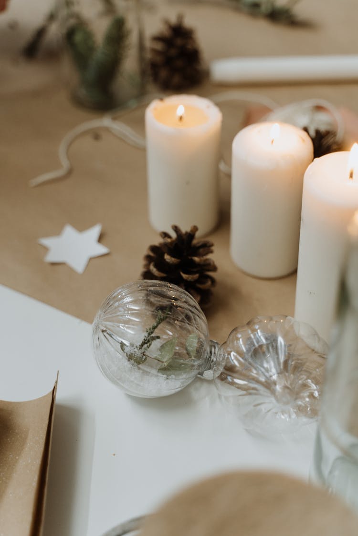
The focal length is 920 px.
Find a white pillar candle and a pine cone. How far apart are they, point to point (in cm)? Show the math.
White pillar candle: at (268, 197), depth ~ 63.3 cm
Pine cone: at (182, 264), depth ~ 63.9 cm
Offset across the image ~ 7.5 cm
Depth offset = 63.9 - 63.3 = 0.6 cm
Total distance = sqrt(offset across the image**2 + depth offset**2) = sqrt(7.5**2 + 0.6**2) = 7.5 cm
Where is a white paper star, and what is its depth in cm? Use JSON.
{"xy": [74, 247], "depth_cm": 70.3}
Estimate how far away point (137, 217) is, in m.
0.73
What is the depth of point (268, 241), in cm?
65.4
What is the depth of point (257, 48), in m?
0.92
